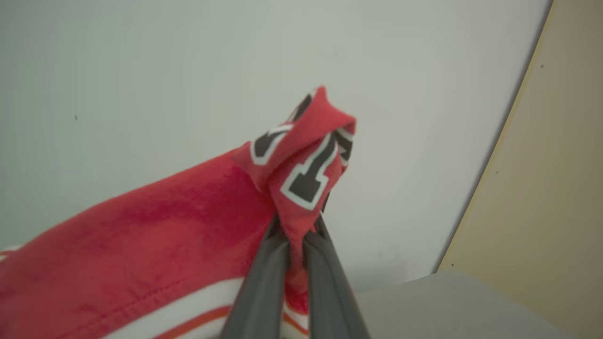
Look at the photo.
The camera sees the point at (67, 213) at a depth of 0.359 m.
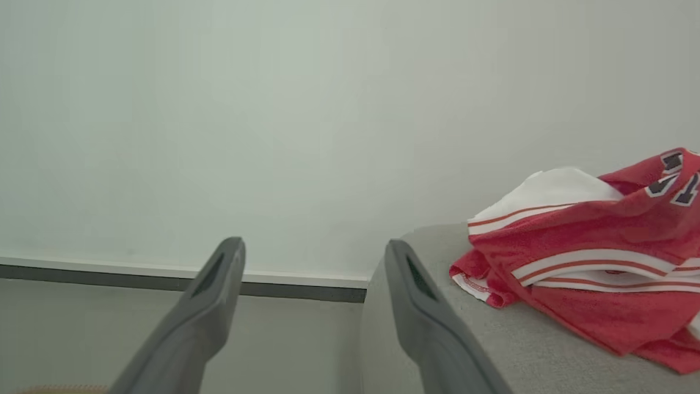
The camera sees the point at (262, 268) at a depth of 0.785 m.
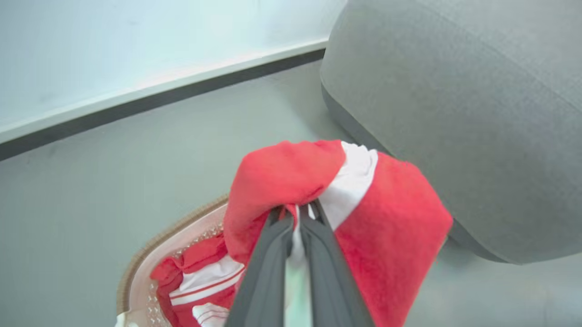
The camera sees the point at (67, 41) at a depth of 0.353 m.
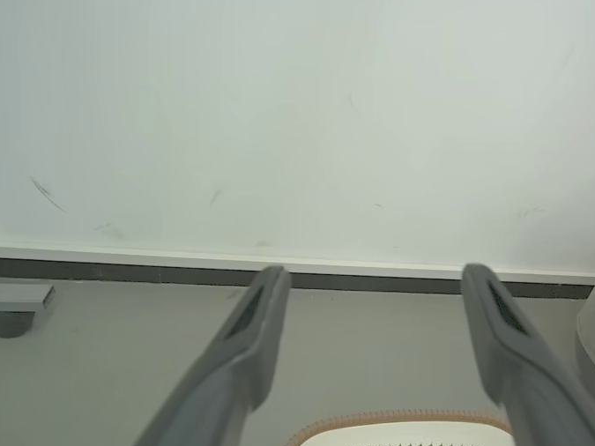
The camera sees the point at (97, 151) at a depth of 0.707 m.
